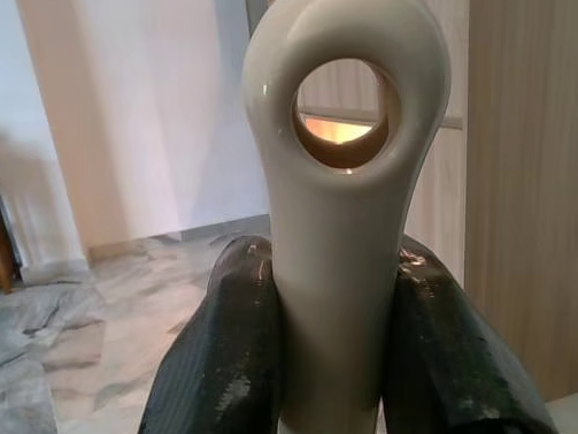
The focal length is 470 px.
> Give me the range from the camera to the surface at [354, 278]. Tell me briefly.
In this image, the depth of the surface at [354, 278] is roughly 6.8 cm.
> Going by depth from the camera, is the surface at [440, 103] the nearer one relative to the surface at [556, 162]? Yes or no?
yes
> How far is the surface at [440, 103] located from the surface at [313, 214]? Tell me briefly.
Straight-line distance, the surface at [440, 103] to the surface at [313, 214]: 2.4 cm.
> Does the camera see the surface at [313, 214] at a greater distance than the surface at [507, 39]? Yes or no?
no
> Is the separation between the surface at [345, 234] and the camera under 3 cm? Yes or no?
no
